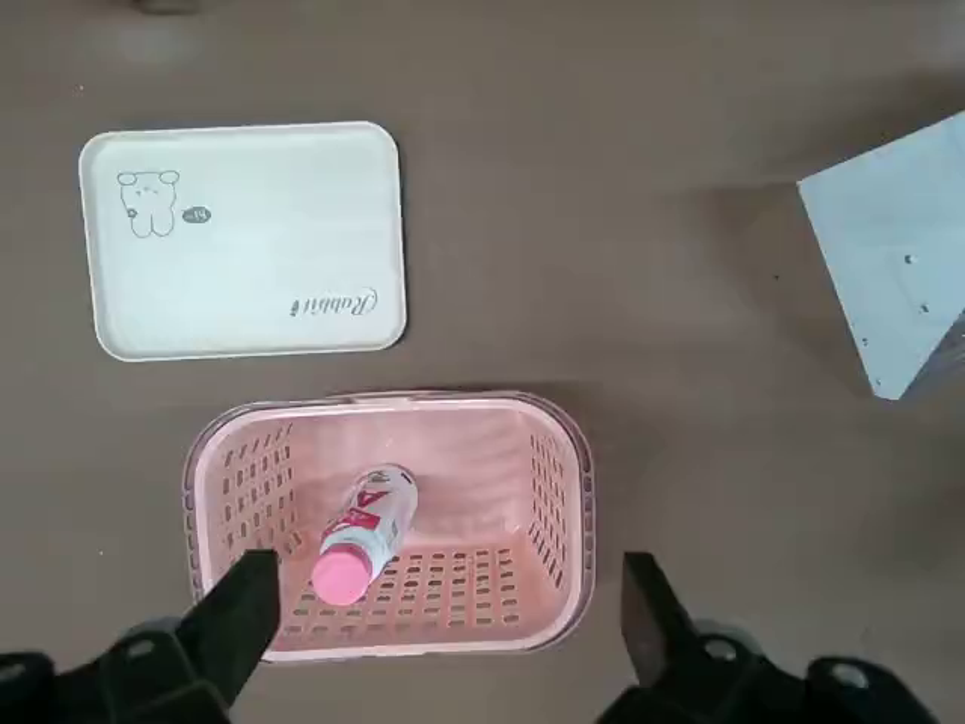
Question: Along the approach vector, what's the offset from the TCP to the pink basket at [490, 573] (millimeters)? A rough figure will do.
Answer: 365 millimetres

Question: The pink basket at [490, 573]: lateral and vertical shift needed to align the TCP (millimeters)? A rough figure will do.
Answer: right 7 millimetres and down 186 millimetres

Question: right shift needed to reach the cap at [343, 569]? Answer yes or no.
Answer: no

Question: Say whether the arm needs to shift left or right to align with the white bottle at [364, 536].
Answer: left

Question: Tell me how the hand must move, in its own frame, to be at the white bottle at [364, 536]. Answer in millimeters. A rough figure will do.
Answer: left 84 millimetres, down 103 millimetres and forward 256 millimetres

